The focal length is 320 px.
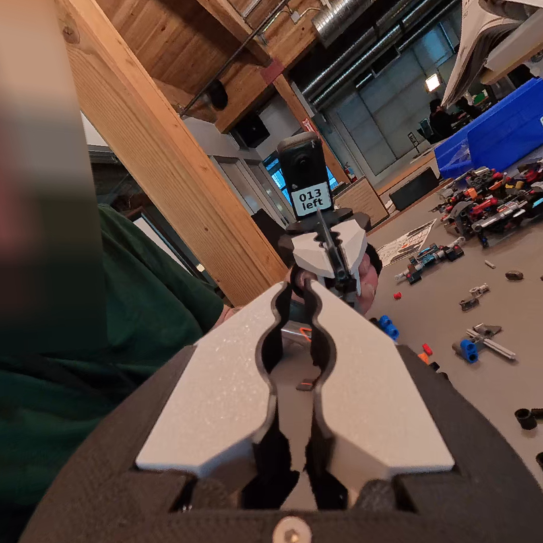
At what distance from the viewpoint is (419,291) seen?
0.388 metres

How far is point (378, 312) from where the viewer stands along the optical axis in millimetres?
415

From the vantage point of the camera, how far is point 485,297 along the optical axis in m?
0.279

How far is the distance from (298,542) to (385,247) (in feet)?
2.353

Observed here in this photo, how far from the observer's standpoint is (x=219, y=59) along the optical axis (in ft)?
16.405

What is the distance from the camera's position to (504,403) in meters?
0.169

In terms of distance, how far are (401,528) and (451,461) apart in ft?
0.067

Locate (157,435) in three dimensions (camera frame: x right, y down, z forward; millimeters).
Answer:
(-24, 35, 66)

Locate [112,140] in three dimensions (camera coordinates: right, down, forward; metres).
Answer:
(-0.453, -0.366, 1.053)

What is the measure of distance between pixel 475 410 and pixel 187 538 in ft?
0.213

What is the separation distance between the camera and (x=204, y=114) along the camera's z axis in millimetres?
5470

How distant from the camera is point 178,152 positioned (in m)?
1.005

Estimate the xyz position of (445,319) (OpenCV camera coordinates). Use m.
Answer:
(0.167, 0.048, 0.292)

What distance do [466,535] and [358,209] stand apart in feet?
3.352

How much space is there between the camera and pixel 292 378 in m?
0.405

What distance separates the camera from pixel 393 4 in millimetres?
5142
